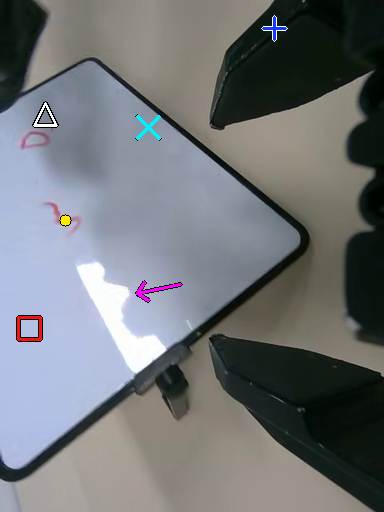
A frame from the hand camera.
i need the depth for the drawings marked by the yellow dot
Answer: Around 19.8cm
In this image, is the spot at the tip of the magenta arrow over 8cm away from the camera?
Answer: Yep
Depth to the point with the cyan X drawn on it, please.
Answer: Around 23.6cm
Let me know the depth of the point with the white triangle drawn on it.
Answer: Around 25.3cm
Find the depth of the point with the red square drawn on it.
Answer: Around 16.6cm
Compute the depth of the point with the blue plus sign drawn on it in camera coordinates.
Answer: Around 6.3cm
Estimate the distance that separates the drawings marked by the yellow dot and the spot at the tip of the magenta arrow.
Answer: Around 7.2cm
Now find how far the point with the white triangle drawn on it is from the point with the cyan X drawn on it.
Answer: Around 8.9cm
